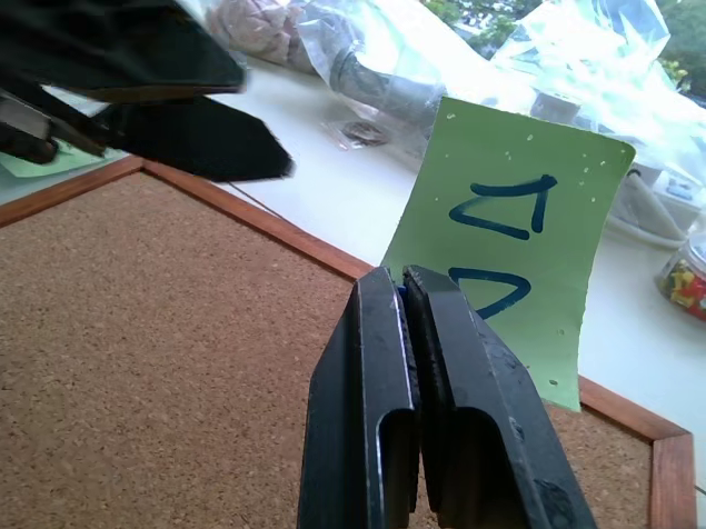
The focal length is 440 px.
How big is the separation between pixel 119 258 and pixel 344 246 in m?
0.13

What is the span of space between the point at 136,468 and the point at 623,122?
0.36 meters

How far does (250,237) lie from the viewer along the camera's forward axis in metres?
0.28

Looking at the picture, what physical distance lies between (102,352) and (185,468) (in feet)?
0.24

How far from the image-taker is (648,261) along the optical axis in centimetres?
32.0

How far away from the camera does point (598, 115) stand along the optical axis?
0.32 meters

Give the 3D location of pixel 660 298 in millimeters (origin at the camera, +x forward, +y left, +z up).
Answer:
(294, -208, -23)

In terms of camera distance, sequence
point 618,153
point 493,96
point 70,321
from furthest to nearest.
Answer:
point 493,96 → point 70,321 → point 618,153

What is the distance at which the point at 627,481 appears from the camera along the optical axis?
0.19 m

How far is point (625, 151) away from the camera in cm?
12.7

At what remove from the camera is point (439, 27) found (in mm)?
408

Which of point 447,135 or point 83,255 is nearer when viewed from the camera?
point 447,135

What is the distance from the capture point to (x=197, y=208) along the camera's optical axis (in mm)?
297

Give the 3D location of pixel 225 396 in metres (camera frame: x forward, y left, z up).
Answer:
(0.195, 0.057, -0.059)

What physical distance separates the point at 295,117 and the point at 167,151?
273 millimetres

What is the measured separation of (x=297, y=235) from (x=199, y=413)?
13.4cm

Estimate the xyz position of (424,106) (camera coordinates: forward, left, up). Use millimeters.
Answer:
(370, -60, 134)

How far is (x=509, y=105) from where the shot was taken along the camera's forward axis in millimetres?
354

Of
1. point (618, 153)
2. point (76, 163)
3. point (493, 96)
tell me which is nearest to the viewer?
point (618, 153)

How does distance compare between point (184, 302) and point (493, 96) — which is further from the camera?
point (493, 96)

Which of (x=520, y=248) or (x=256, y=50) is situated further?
(x=256, y=50)

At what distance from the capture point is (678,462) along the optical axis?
0.20 metres

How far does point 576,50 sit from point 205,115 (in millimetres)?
318
